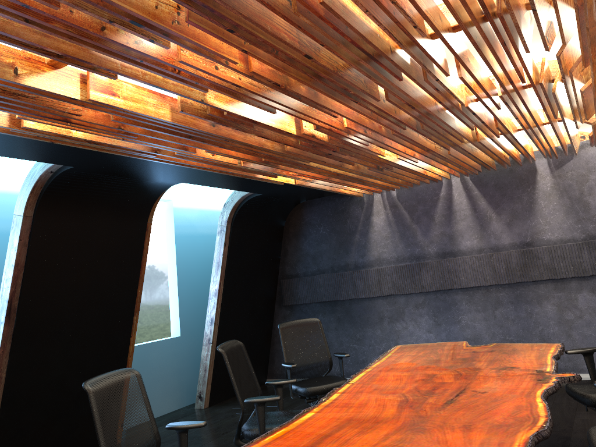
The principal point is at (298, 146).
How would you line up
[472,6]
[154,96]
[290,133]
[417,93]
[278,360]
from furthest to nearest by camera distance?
[278,360], [290,133], [417,93], [154,96], [472,6]

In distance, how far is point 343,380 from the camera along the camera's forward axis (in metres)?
5.58

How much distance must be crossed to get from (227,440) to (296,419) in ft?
10.5

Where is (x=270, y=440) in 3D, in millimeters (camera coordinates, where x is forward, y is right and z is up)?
(2884, -153, -1661)

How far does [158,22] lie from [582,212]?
662cm

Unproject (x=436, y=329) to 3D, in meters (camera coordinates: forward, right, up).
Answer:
(7.72, 2.10, -2.77)

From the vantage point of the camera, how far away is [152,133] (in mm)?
4063

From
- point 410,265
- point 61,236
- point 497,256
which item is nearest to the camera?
point 61,236

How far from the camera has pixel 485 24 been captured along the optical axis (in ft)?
10.0

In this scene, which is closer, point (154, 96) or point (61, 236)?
point (154, 96)

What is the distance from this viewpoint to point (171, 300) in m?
8.46

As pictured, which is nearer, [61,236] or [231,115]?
[231,115]

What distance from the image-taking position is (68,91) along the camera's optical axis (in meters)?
3.14

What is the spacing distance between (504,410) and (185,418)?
5.58 metres

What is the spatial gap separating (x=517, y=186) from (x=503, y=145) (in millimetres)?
1643

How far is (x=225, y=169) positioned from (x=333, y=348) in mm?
4508

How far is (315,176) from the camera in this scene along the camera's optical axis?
6.45m

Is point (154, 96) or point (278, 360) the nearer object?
point (154, 96)

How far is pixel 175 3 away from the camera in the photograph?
256 centimetres

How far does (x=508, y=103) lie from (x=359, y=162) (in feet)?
6.39

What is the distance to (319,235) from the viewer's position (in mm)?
9006

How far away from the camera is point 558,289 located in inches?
275

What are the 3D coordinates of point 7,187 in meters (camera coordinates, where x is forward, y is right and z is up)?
(6.38, -3.63, -0.50)
